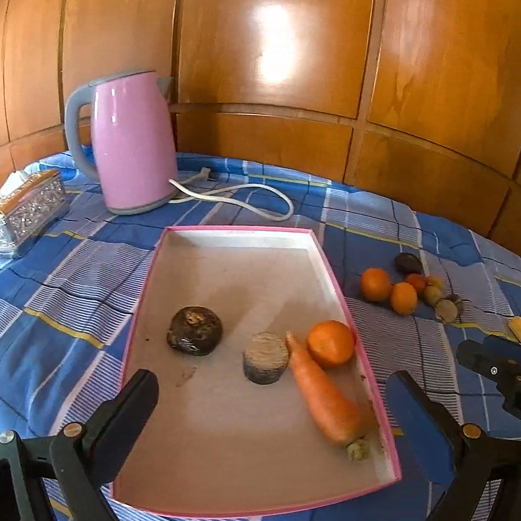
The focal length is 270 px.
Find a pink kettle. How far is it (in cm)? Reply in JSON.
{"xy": [128, 142], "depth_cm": 33.0}
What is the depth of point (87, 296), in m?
0.265
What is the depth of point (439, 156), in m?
0.429
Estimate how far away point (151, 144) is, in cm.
35.5
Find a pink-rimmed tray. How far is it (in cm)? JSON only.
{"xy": [256, 244], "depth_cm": 34.7}
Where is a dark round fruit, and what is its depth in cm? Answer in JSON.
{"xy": [195, 330], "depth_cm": 21.8}
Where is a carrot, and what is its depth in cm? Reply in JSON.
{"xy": [325, 397], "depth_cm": 18.5}
